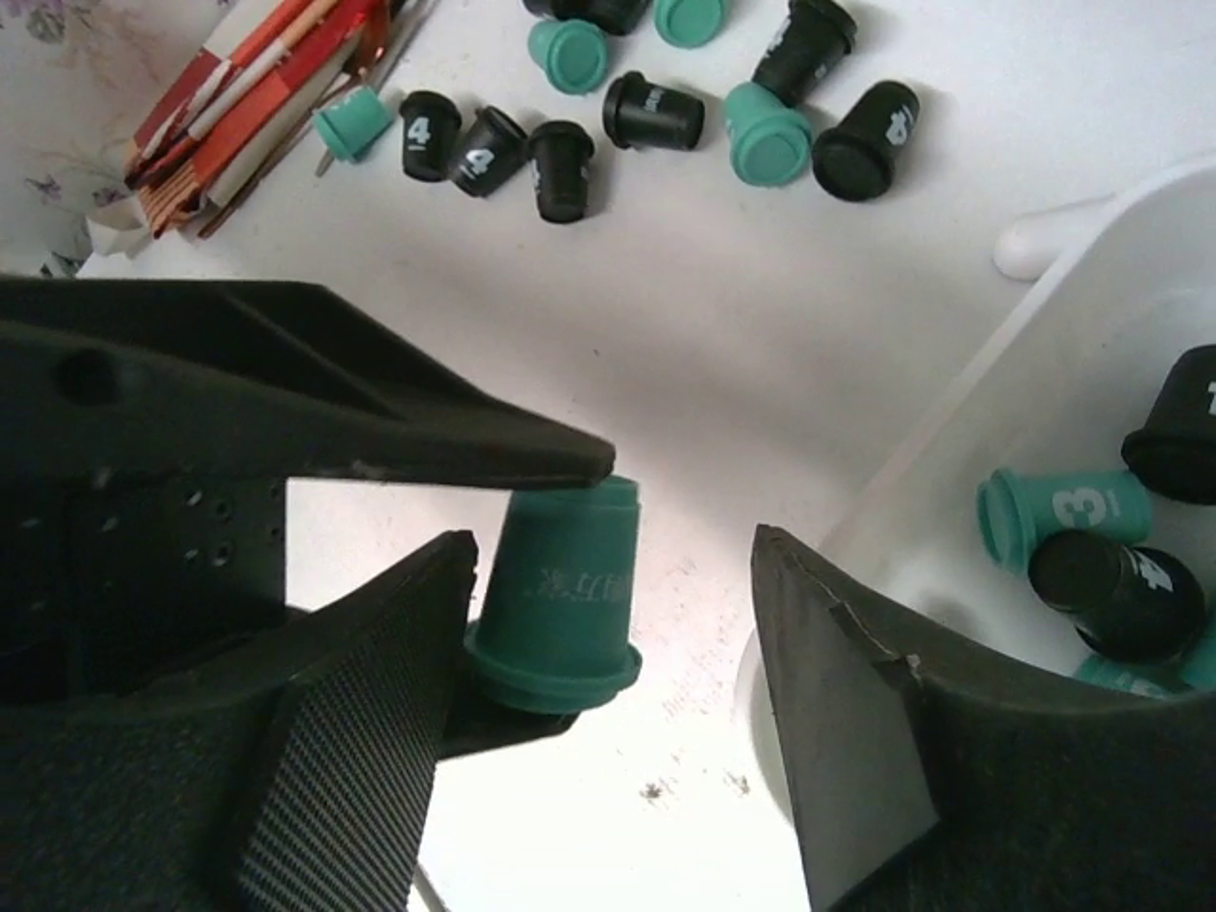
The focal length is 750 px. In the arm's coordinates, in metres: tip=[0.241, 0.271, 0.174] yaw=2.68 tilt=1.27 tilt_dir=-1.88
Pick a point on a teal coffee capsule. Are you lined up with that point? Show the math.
Teal coffee capsule: pixel (550, 597)
Going straight down, the gripper lands at: (585, 550)
Offset right in the image ≈ -0.001 m
Offset up in the image ≈ -0.011 m
Image right, in the arm's axes = (cos(yaw), sin(yaw)) = (cos(2.68), sin(2.68)) = (-0.895, 0.445)
Image up, in the arm's axes = (-sin(yaw), cos(yaw)) = (-0.445, -0.895)
Move = offset right × image right + offset up × image up = -0.001 × (-0.895, 0.445) + (-0.011) × (-0.445, -0.895) = (0.006, 0.009) m
Goal = tip + move = (0.241, 0.271) + (0.006, 0.009) = (0.247, 0.280) m
Length of the move = √(0.006² + 0.009²) = 0.011 m
Lined up (within 0.02 m)? 0.011 < 0.02, so yes
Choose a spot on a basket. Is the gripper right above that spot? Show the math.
Basket: pixel (1064, 361)
Going straight down, the gripper lands at: (585, 550)
Offset right in the image ≈ 0.110 m
Offset up in the image ≈ 0.088 m
Image right, in the arm's axes = (cos(yaw), sin(yaw)) = (cos(2.68), sin(2.68)) = (-0.895, 0.445)
Image up, in the arm's axes = (-sin(yaw), cos(yaw)) = (-0.445, -0.895)
Move = offset right × image right + offset up × image up = 0.110 × (-0.895, 0.445) + 0.088 × (-0.445, -0.895) = (-0.138, -0.030) m
Goal = tip + move = (0.241, 0.271) + (-0.138, -0.030) = (0.103, 0.241) m
Length of the move = √((-0.138)² + (-0.030)²) = 0.141 m
Lined up (within 0.02 m)? 0.141 ≥ 0.02, so no
